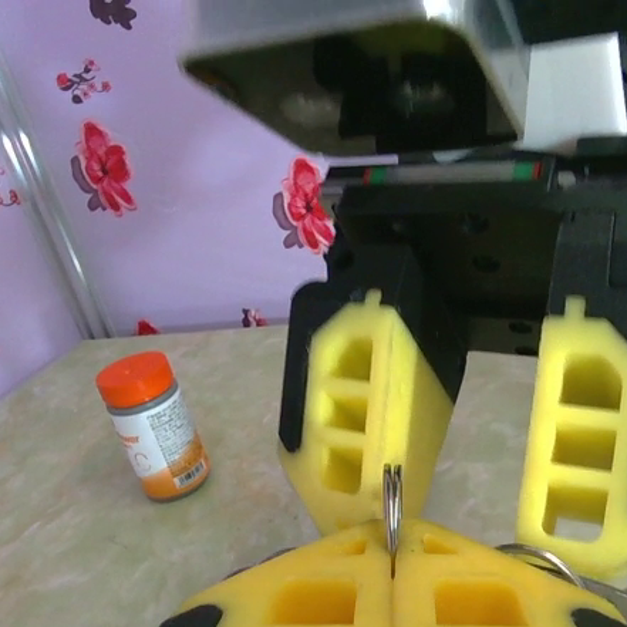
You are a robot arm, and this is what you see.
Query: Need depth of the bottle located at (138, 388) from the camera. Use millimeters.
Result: 395 mm.
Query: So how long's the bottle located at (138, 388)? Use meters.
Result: 0.115 m.
